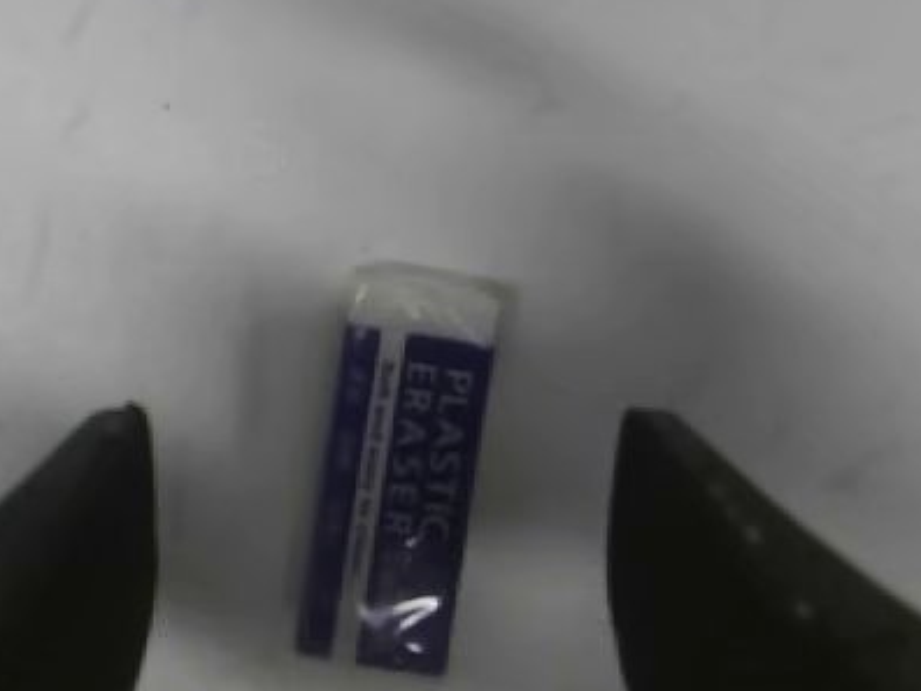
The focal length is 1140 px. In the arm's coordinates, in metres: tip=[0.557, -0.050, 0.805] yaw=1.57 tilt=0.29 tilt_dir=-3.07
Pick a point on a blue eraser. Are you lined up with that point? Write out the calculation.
Blue eraser: at (403, 468)
Going straight down, the gripper lands at: (383, 455)
Error right in the picture ≈ 0.002 m
Error up in the picture ≈ -0.002 m
Picture right, in the arm's axes = (cos(yaw), sin(yaw)) = (cos(1.57), sin(1.57)) = (0.001, 1.000)
Picture up, in the arm's axes = (-sin(yaw), cos(yaw)) = (-1.000, 0.001)
Move = error right × picture right + error up × picture up = 0.002 × (0.001, 1.000) + (-0.002) × (-1.000, 0.001) = (0.002, 0.002) m
New position = tip + move = (0.557, -0.050) + (0.002, 0.002) = (0.559, -0.048) m
Distance to move = √(0.002² + 0.002²) = 0.003 m
Lined up (within 0.02 m)? 0.003 < 0.02, so yes
